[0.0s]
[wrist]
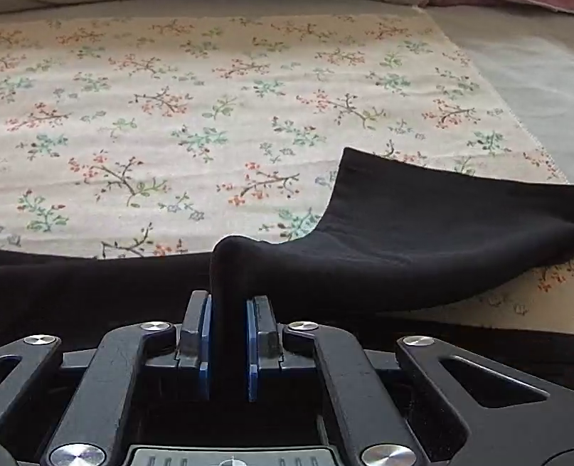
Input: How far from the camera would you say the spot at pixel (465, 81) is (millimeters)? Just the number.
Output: 532
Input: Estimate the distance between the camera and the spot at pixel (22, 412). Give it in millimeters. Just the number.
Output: 67
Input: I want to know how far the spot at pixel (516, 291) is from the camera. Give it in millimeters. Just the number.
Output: 312
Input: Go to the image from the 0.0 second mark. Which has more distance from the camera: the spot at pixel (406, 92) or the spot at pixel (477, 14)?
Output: spot at pixel (477, 14)
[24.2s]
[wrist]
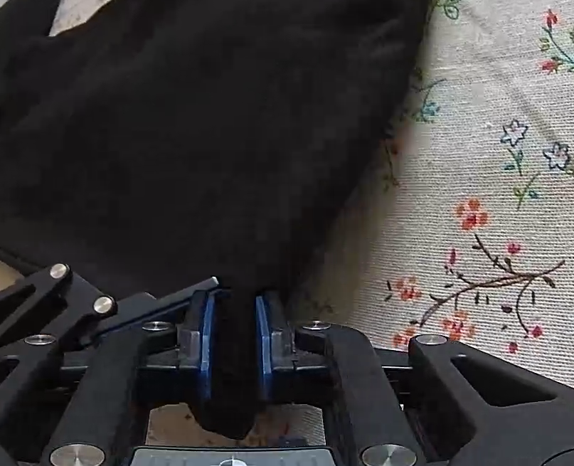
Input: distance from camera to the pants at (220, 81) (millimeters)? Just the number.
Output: 261
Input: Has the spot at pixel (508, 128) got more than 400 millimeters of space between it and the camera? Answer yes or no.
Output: no
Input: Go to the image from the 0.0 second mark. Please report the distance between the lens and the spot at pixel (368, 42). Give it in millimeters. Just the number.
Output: 599
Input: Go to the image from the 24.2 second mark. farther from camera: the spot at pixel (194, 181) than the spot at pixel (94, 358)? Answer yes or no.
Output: yes
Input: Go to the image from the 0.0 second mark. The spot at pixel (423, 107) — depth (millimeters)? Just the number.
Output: 485
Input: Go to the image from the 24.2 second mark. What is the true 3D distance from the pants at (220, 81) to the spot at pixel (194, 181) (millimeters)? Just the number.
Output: 54
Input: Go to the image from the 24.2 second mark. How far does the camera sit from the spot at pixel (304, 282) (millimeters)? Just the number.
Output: 206
